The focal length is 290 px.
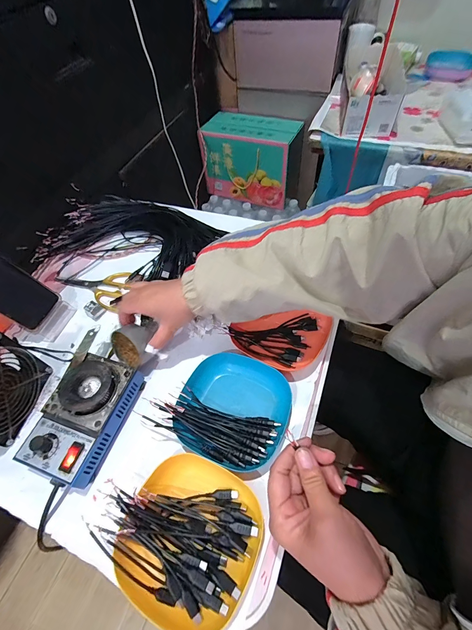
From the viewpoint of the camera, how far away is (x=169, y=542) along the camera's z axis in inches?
12.12

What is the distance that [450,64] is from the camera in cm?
89.6

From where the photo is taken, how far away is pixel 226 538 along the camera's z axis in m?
0.31

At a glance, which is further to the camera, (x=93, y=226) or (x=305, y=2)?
(x=305, y=2)

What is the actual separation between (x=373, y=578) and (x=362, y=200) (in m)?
0.34

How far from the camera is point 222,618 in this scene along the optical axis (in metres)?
0.27

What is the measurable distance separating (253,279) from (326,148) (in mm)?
614

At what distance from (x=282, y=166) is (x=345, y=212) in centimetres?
72.8

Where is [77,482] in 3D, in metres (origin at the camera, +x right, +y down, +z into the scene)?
(-0.183, 0.194, 0.337)

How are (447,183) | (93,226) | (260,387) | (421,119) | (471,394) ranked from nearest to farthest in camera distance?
(471,394)
(447,183)
(260,387)
(93,226)
(421,119)

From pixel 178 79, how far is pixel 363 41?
1.740ft

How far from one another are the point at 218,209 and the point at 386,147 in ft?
1.93

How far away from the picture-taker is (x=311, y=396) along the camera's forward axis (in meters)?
0.40

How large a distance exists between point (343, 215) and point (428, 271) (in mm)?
103

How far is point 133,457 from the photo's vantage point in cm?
37.9

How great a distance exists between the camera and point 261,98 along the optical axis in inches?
38.25

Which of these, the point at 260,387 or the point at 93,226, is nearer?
the point at 260,387

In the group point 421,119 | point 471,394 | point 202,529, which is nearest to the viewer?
point 471,394

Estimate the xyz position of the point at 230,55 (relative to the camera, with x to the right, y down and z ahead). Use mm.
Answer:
(-18, -831, 937)

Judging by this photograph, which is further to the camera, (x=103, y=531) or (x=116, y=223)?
(x=116, y=223)

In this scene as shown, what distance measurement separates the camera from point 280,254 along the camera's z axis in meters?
0.34

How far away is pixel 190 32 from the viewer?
0.78 m

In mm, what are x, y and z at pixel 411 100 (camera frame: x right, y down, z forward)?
(504, -614, 836)
